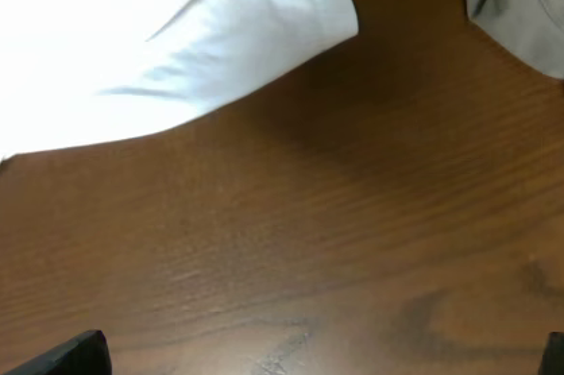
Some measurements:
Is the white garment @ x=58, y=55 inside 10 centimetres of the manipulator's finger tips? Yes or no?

No.

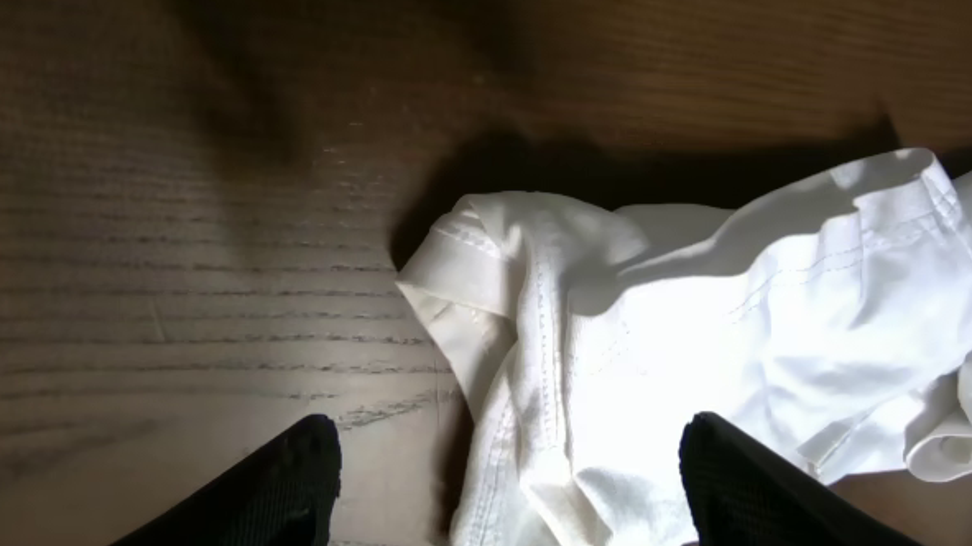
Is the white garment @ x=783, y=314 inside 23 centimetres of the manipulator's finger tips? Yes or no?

Yes.

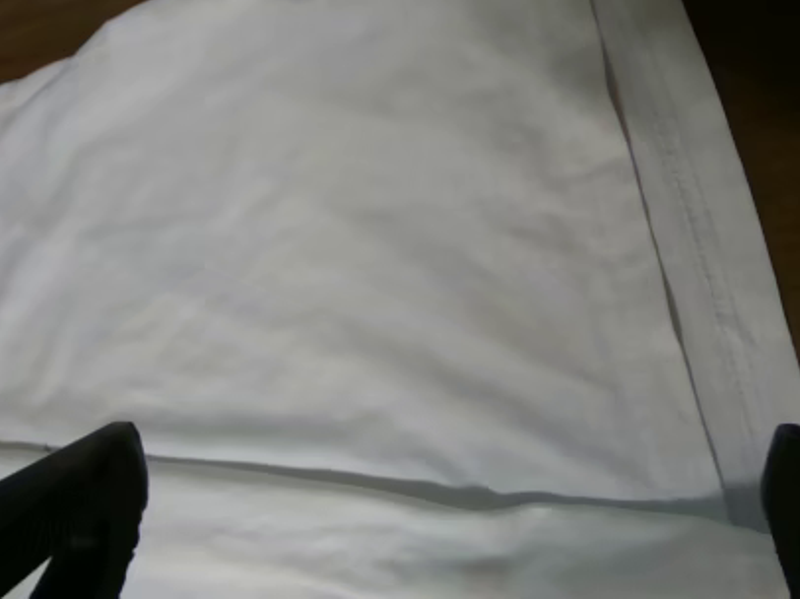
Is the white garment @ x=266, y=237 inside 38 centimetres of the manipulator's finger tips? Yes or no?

Yes.

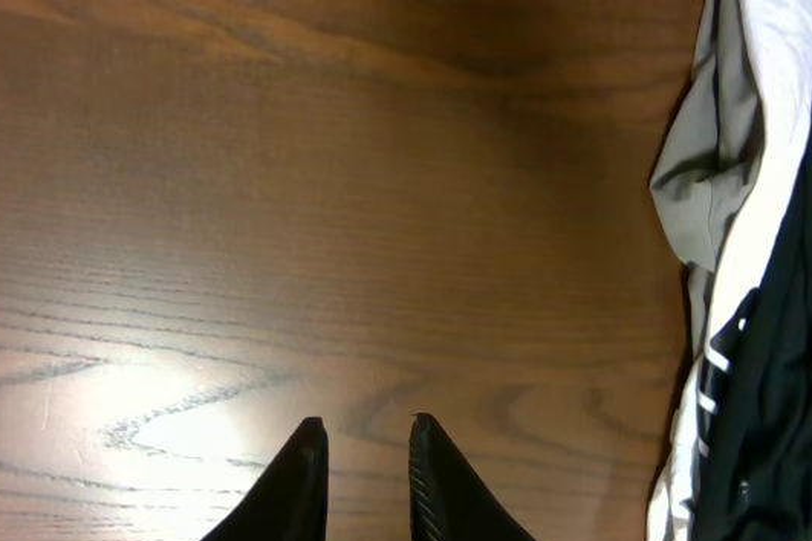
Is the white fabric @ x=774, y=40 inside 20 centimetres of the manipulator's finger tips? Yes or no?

No.

